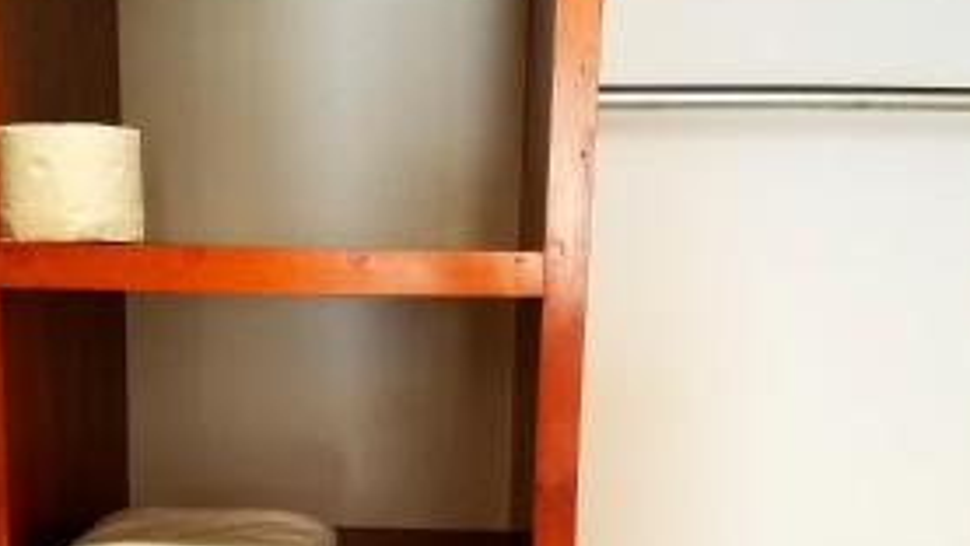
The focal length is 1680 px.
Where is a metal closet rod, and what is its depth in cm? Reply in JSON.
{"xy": [908, 99], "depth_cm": 149.2}
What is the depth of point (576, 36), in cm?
122.0
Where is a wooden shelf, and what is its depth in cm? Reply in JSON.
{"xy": [274, 271], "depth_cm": 124.7}
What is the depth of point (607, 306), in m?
1.76
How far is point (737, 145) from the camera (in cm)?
172.7
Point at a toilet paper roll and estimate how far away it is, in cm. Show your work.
Pixel: (71, 183)
Edge pixels: (1, 173), (141, 194)
Size in pixels = sqrt((141 - 1)**2 + (194 - 173)**2) = 142 px
Actual size ~ 10.7 cm
Distance = focal length * actual size / size in pixels = 1680 * 10.7 / 142 = 126.6 cm
